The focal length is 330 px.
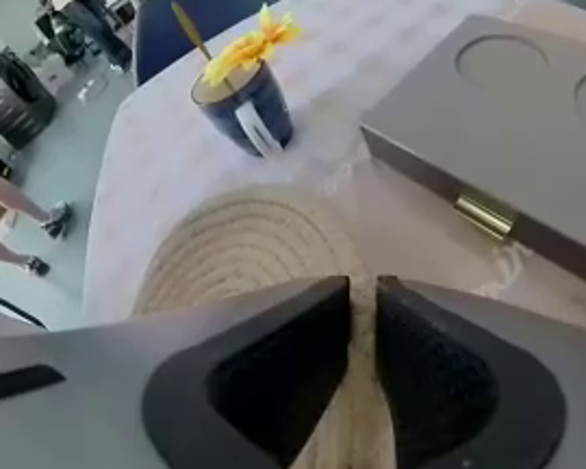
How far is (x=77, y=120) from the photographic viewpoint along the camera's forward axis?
2.827 m

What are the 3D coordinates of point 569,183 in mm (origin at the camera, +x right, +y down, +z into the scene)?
(164, -20, 155)

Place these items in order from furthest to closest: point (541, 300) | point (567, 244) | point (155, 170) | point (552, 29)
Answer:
1. point (155, 170)
2. point (552, 29)
3. point (541, 300)
4. point (567, 244)

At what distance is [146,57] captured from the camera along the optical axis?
716mm

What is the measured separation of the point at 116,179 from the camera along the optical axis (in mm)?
460

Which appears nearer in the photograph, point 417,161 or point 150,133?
point 417,161

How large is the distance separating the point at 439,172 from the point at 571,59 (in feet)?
0.511

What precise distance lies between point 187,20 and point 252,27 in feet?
1.000

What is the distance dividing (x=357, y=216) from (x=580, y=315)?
17.9 centimetres

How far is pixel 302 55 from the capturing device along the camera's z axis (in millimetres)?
416

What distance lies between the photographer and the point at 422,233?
9.46 inches

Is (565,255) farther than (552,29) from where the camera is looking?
No

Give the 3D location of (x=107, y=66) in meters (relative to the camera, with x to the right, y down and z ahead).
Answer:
(-2.180, -1.707, 3.263)

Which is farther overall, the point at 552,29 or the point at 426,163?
the point at 552,29

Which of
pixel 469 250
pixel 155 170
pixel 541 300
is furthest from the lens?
pixel 155 170

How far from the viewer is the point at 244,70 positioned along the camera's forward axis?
27.3 cm

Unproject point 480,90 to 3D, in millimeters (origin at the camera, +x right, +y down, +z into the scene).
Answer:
(145, -106, 210)

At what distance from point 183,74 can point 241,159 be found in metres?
0.291

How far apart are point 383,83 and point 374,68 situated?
3.4 cm

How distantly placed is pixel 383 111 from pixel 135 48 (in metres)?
0.750

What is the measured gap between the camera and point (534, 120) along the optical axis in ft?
0.589

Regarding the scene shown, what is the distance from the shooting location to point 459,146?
0.201 m

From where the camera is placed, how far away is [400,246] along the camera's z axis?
244mm
